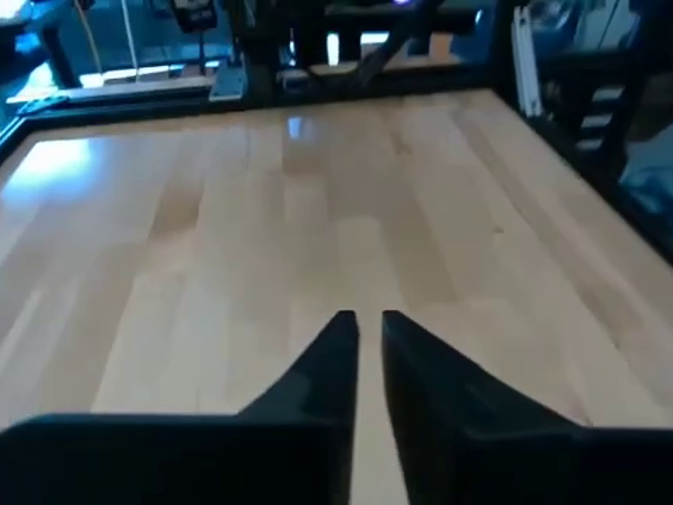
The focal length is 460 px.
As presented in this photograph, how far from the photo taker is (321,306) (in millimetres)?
366

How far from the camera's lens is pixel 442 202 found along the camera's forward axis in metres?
0.47

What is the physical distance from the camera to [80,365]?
1.068 feet

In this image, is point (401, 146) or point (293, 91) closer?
point (401, 146)

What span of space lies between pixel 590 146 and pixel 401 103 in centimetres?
34.1

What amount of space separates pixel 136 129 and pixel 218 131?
12.3 cm

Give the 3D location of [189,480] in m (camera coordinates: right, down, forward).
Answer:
(-0.012, 0.018, 0.035)

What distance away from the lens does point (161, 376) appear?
0.32m

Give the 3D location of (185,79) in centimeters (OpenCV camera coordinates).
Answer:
(-25.2, -28.9, 74.7)

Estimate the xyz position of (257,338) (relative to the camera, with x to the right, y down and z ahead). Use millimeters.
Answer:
(-60, 65, 342)

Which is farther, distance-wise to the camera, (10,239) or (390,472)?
(10,239)

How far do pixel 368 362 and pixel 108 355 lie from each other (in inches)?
7.64

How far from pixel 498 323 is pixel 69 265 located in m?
0.38

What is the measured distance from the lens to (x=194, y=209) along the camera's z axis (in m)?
0.48

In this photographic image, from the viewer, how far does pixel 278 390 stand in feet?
0.22

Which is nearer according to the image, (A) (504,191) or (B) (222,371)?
(B) (222,371)

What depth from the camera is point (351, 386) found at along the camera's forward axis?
0.07 m

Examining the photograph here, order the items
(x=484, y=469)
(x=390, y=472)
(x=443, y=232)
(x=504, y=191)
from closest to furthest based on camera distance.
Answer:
(x=484, y=469) → (x=390, y=472) → (x=443, y=232) → (x=504, y=191)

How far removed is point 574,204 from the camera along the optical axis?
46.2 centimetres

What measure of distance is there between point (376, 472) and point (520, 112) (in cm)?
53.4

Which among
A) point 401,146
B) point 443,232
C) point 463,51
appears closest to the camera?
point 443,232

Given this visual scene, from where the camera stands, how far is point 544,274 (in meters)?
0.39

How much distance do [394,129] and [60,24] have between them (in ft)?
6.42
